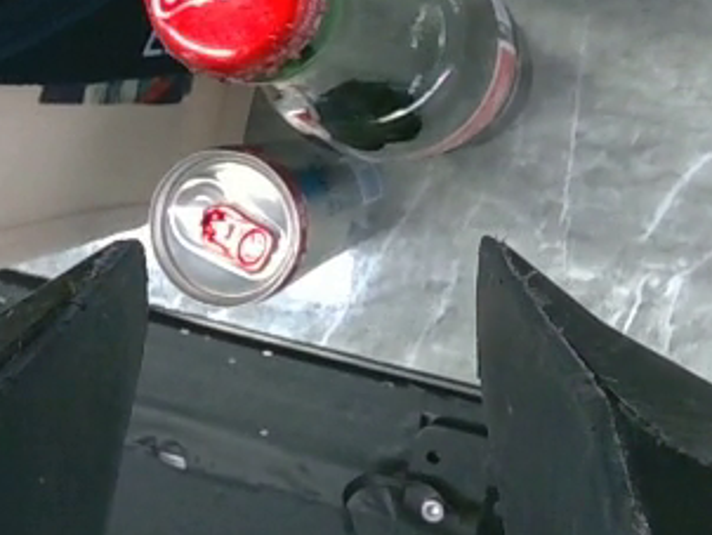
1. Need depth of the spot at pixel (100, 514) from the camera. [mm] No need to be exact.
126
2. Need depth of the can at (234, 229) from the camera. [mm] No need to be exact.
295
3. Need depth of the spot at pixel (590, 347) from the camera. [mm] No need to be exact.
100
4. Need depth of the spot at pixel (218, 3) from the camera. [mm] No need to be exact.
127
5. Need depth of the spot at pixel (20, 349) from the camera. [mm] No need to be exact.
98
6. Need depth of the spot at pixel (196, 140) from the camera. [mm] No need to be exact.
407
